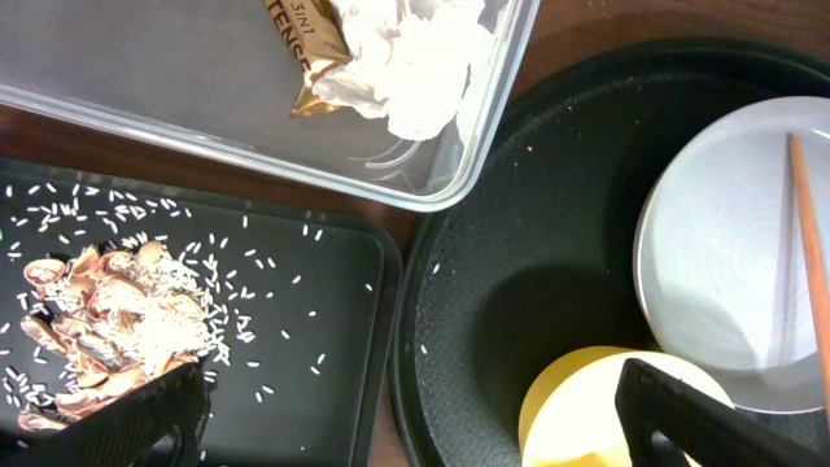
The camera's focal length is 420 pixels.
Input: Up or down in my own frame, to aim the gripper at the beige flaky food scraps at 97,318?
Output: down
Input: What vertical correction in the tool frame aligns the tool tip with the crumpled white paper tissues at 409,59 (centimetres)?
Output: up: 6 cm
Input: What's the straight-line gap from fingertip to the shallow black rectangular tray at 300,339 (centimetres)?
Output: 18 cm
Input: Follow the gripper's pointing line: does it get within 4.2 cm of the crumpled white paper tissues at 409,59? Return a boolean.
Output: false
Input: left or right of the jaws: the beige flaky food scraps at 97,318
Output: left
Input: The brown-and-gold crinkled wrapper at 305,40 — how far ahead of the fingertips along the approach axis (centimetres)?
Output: 16 cm
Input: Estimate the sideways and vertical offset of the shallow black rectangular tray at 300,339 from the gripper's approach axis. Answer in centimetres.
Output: left: 7 cm, then down: 10 cm
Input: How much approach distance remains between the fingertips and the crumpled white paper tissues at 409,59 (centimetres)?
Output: 14 cm
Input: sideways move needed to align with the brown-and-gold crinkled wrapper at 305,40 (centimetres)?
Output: left: 6 cm
